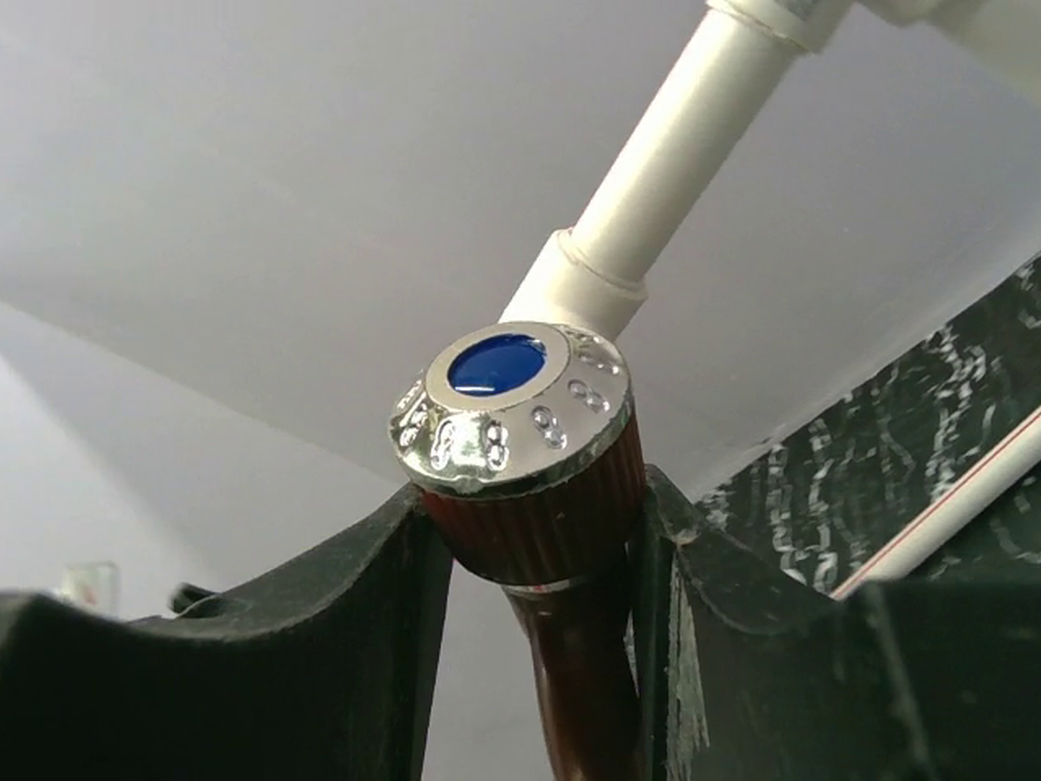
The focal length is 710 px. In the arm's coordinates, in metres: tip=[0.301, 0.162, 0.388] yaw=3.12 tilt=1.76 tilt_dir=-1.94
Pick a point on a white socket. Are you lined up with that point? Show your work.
White socket: at (588, 285)
Spot straight below the gripper: right of the image
Gap right in the image ~ 0.025 m, ignoring height (the point only appears left of the landing spot because of the viewpoint)
Gap up in the image ~ 0.063 m
Image right, in the arm's axes = (cos(yaw), sin(yaw)) = (cos(3.12), sin(3.12)) = (-1.000, 0.022)
Image up, in the arm's axes = (-sin(yaw), cos(yaw)) = (-0.022, -1.000)
Move = gap right * image right + gap up * image up = 0.025 * (-1.000, 0.022) + 0.063 * (-0.022, -1.000) = (-0.026, -0.062) m
Goal = tip + move = (0.301, 0.162) + (-0.026, -0.062) = (0.275, 0.100) m
Distance to move = sqrt((-0.026)**2 + (-0.062)**2) = 0.067 m
Lined up (within 0.02 m)? 0.067 >= 0.02, so no
